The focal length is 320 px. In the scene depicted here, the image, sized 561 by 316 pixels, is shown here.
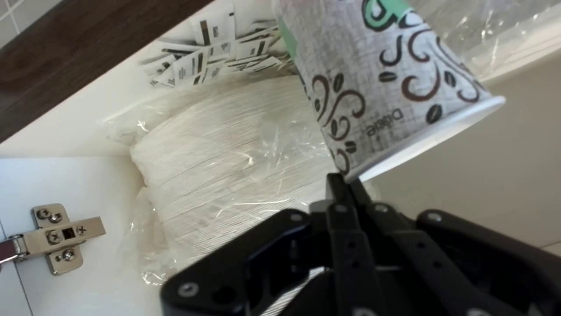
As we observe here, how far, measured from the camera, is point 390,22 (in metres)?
0.129

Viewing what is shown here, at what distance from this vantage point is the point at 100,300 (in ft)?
0.848

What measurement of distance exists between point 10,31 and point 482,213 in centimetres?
92.3

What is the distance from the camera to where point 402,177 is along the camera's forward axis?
43.1 cm

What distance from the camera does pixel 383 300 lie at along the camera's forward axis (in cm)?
7.4

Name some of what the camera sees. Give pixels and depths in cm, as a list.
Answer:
- hinge [65, 236]: 24.7 cm
- pale bottom shelf [75, 127]: 24.6 cm
- paper cup [385, 75]: 12.7 cm

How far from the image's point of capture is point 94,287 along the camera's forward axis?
0.259 m

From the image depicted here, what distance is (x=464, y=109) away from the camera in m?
0.117

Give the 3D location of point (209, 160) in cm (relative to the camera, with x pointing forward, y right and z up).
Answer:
(26.8, -6.2, -0.1)

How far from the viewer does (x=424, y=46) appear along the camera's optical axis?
0.126 m

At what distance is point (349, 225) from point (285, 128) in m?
0.169

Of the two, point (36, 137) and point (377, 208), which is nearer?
point (377, 208)

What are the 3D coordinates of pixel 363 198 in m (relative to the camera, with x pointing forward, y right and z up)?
(0.139, 0.034, -0.017)

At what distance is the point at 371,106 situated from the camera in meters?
0.129

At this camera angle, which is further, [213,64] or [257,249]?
[213,64]

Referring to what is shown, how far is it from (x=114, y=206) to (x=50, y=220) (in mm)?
62

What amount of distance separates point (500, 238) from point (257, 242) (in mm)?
81

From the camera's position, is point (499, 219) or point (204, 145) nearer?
point (204, 145)
